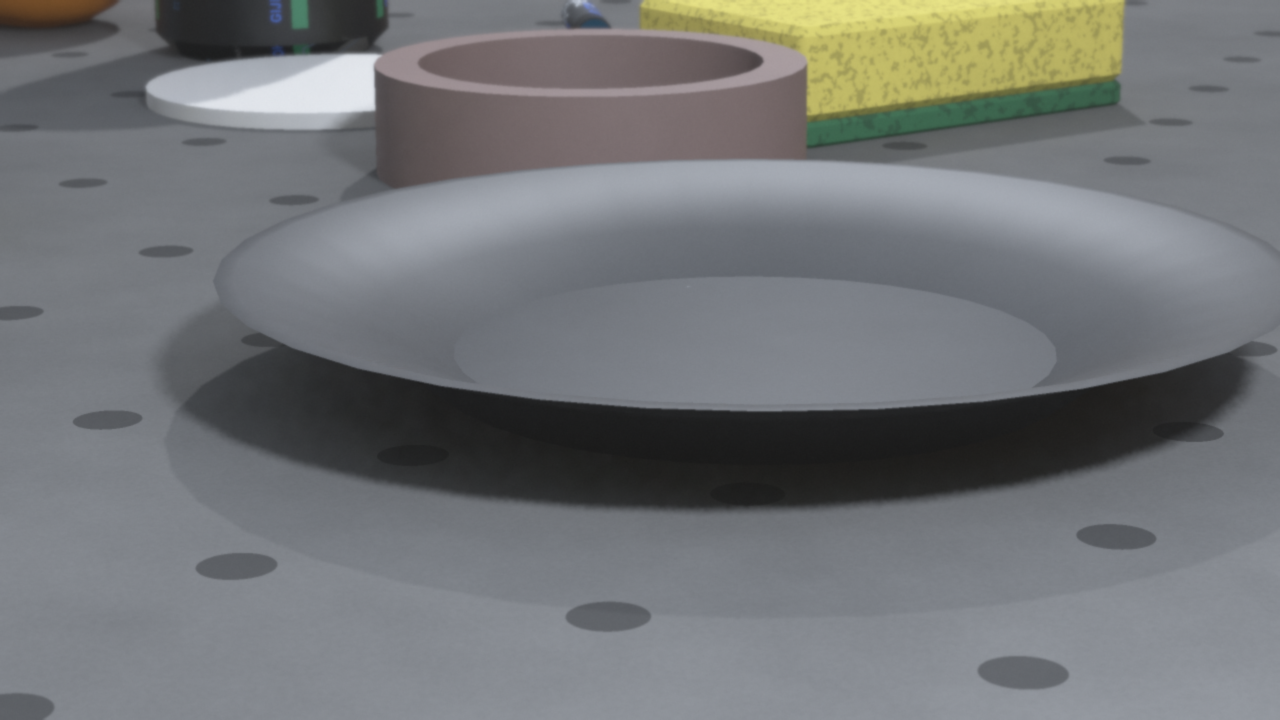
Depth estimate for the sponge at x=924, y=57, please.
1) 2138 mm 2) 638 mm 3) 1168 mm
2
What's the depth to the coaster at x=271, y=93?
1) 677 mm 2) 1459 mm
1
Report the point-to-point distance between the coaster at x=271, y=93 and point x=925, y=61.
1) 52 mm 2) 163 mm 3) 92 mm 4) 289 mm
2
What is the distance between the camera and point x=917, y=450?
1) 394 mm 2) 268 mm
1
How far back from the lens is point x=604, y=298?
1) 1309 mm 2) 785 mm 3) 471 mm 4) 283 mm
3
